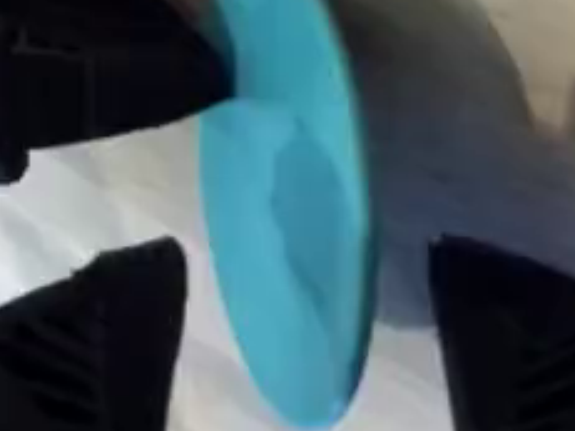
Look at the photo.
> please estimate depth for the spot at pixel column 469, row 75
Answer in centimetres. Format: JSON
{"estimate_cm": 19.6}
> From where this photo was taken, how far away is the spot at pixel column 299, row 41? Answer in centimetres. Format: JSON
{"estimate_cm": 18.7}
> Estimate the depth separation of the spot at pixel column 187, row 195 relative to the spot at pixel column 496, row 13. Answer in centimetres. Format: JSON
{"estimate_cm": 11.3}
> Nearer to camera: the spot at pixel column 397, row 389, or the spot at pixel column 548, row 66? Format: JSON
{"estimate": "spot at pixel column 548, row 66"}
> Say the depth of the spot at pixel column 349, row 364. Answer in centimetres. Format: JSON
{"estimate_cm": 18.2}
